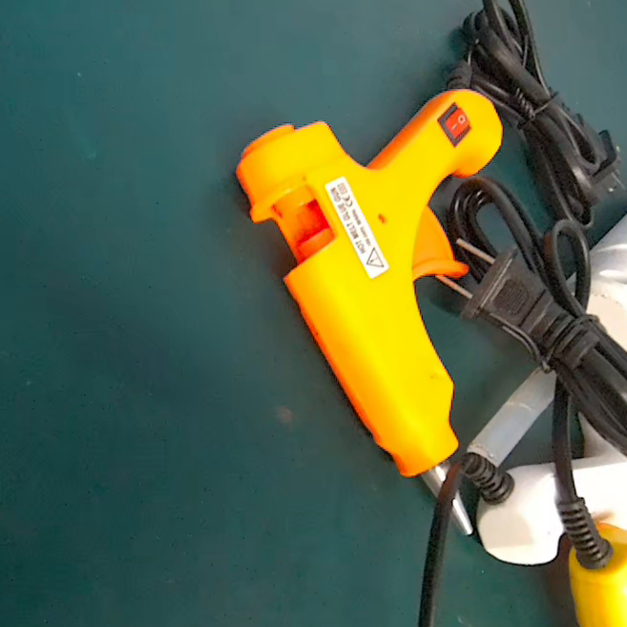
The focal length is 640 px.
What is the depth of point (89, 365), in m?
0.151
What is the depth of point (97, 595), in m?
0.143
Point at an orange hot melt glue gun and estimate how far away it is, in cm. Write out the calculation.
Location: (364, 233)
Edge pixels: (371, 162), (435, 465)
Size in the image = √((435 − 371)² + (465 − 162)²) = 310 px
Physical size ≈ 8.2 cm
Depth = focal length × physical size ÷ size in the image = 640 × 8.2 ÷ 310 = 16.9 cm
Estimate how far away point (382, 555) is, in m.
0.186
